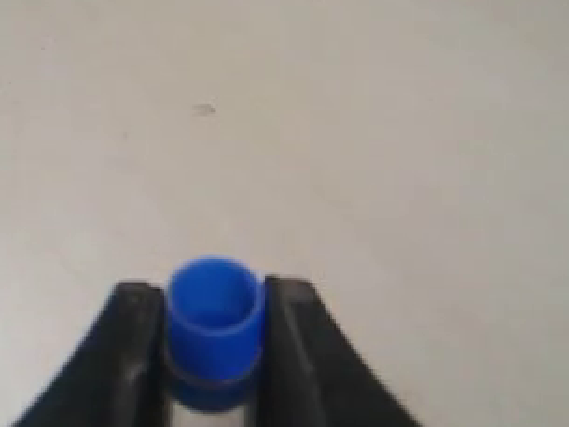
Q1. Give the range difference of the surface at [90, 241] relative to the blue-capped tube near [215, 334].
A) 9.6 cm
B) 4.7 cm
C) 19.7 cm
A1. C

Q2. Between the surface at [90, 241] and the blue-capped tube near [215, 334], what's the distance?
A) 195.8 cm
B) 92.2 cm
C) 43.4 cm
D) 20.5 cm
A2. D

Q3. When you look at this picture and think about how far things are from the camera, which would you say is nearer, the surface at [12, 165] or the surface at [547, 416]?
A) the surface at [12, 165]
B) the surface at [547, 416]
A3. B

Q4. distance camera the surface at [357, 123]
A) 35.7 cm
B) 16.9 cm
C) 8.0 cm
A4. A

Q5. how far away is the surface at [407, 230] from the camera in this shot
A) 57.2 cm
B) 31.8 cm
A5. B

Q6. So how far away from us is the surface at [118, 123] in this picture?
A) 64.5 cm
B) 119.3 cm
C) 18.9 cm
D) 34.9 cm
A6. D

